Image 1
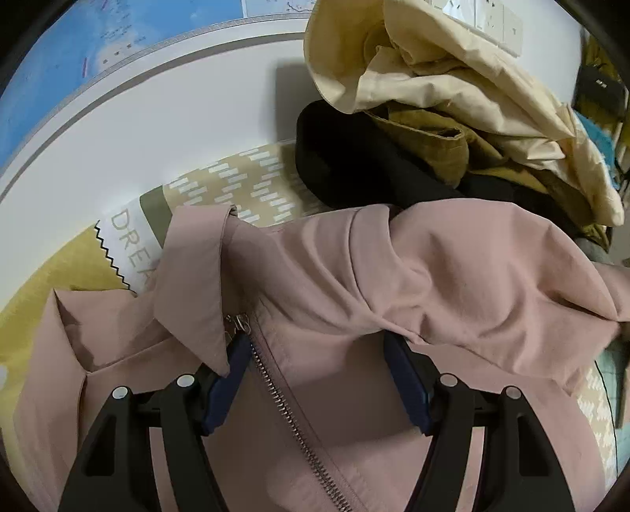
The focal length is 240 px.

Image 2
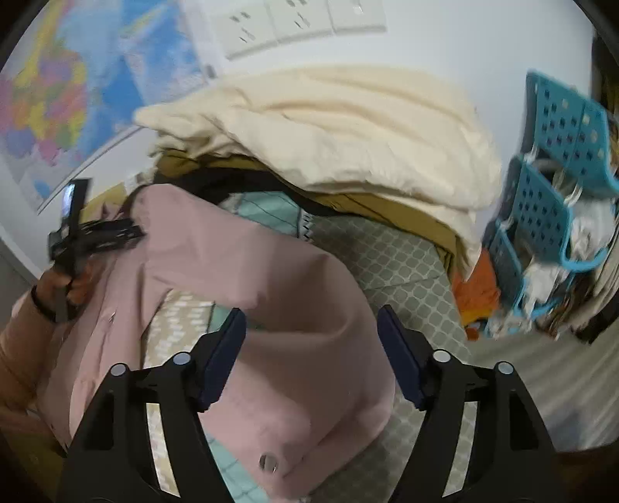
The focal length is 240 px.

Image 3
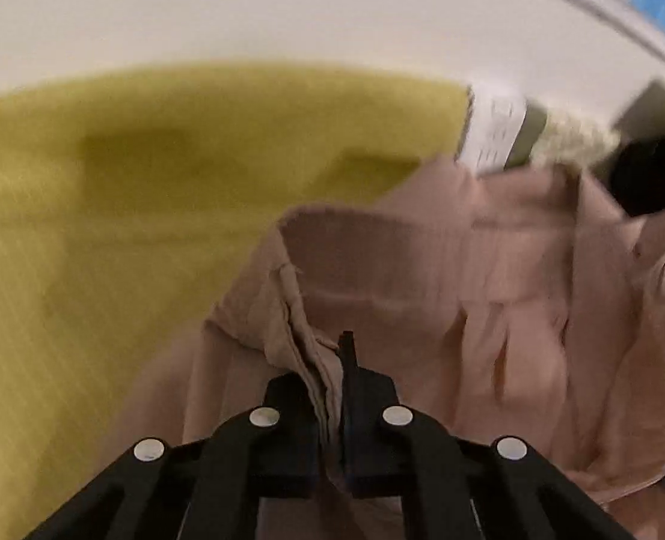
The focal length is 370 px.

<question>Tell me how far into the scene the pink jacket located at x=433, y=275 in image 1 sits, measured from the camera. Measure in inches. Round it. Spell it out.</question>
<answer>four inches</answer>
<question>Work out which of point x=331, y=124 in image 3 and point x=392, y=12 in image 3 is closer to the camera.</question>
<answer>point x=392, y=12 in image 3</answer>
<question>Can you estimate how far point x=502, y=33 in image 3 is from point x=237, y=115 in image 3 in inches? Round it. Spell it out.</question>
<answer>seven inches</answer>
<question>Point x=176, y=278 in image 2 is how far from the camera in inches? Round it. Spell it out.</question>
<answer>nine inches</answer>
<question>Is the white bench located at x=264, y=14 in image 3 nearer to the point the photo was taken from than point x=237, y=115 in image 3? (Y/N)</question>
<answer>Y</answer>
